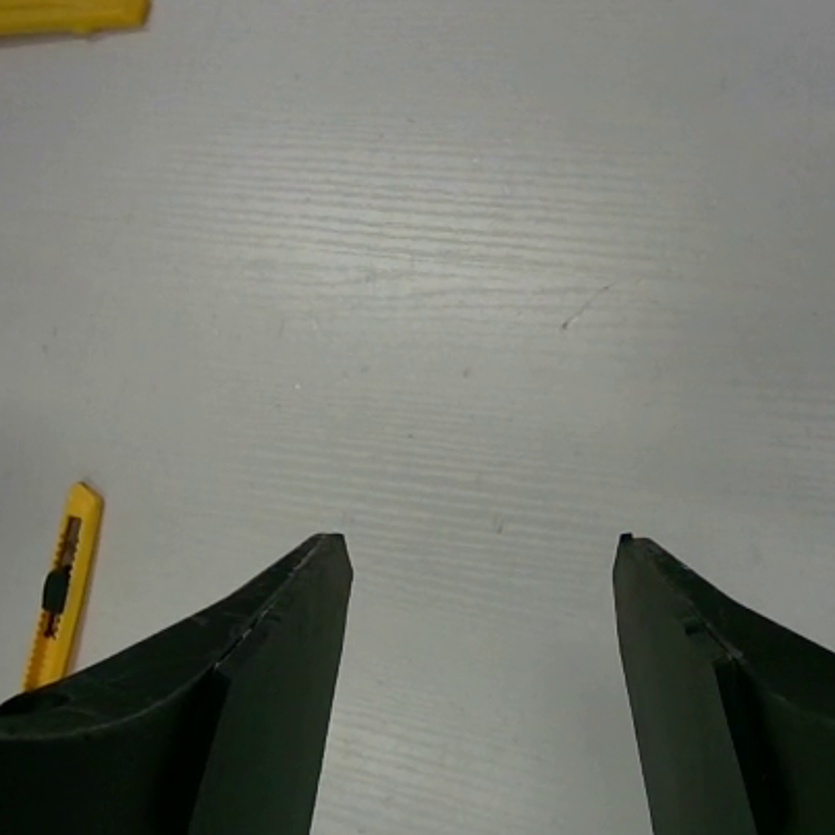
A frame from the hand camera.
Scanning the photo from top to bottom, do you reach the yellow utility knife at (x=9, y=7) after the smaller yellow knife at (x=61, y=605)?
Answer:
no
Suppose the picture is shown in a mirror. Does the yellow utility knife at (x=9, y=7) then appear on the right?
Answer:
yes
